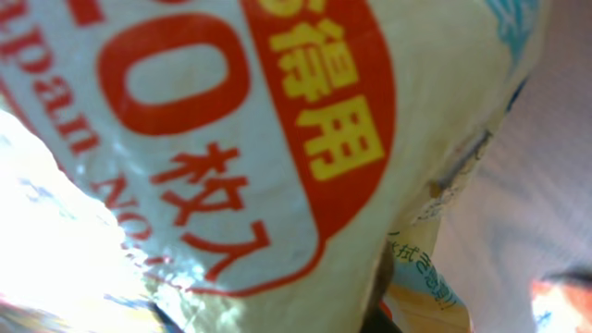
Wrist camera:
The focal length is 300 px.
- Give me the depth of the spot at pixel (541, 119). Answer in a sentence.
- In this image, the depth of the spot at pixel (541, 119) is roughly 18.9 centimetres.
- The spot at pixel (542, 166) is how far from the camera? Answer in a sentence.
- As far as I can tell, the spot at pixel (542, 166) is 19.0 centimetres from the camera.
- Which one is more distant from the lens: the spot at pixel (543, 136) or the spot at pixel (503, 277)? Answer in a sentence.
- Out of the spot at pixel (543, 136) and the spot at pixel (503, 277), the one further from the camera is the spot at pixel (503, 277).
- Which of these two is further from the camera: the spot at pixel (520, 134), the spot at pixel (482, 265)? Answer in a sentence.
- Ranking the spot at pixel (520, 134) and the spot at pixel (482, 265) by depth, the farther comes out as the spot at pixel (482, 265).
- Estimate depth: the spot at pixel (551, 311). Answer in a sentence.
- The distance between the lens and the spot at pixel (551, 311) is 16.0 centimetres.
